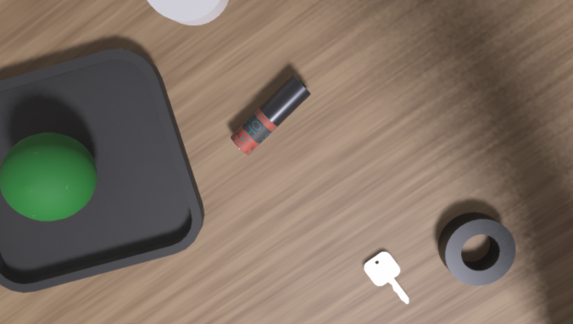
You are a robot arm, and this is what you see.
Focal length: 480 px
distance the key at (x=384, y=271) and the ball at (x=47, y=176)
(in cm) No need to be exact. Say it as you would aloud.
twenty-eight centimetres

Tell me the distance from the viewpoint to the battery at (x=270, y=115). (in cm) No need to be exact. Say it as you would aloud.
thirty-seven centimetres

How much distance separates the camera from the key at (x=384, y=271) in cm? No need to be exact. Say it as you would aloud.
forty-one centimetres

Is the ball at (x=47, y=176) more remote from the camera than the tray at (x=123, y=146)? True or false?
false

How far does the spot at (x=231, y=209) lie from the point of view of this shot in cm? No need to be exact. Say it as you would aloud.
forty-one centimetres

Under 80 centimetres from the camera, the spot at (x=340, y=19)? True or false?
true

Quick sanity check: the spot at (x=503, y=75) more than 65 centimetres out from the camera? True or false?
false

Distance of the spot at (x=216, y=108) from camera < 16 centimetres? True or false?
false

